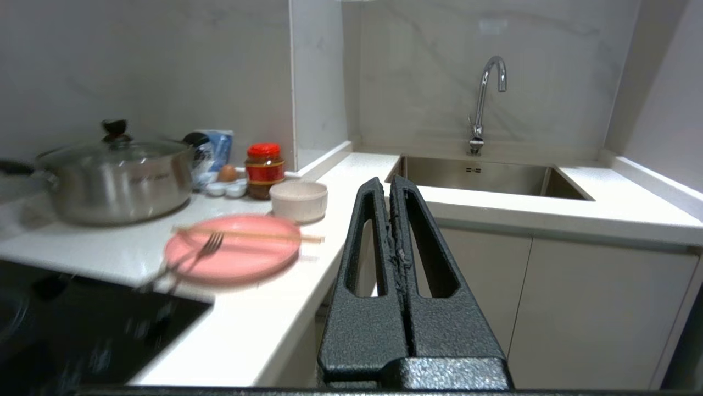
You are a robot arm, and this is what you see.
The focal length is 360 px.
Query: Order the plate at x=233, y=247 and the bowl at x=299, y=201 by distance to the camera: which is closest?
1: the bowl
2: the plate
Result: 2
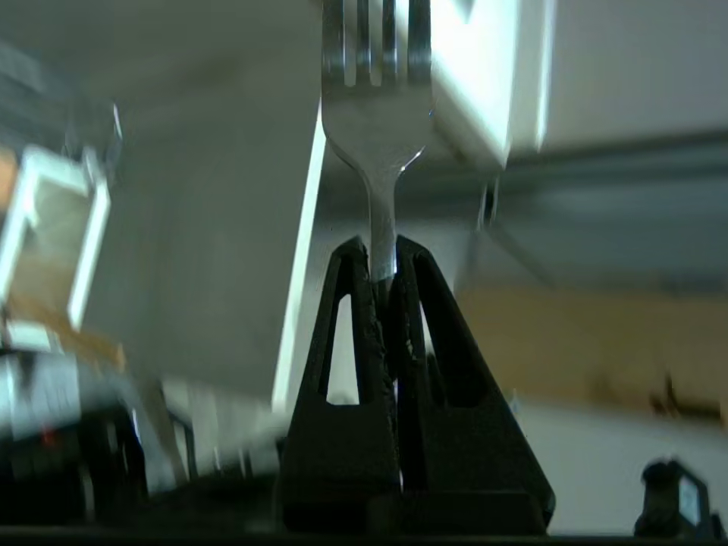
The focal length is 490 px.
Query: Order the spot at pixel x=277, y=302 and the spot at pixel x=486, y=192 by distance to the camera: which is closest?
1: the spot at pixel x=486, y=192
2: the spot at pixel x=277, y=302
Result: 2
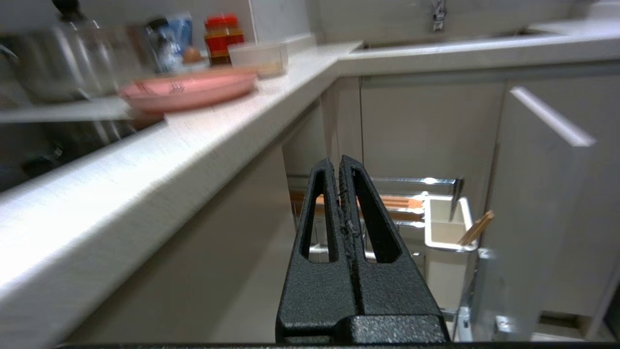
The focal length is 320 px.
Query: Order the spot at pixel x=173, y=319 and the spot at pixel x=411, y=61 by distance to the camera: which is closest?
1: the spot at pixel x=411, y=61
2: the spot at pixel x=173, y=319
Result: 2
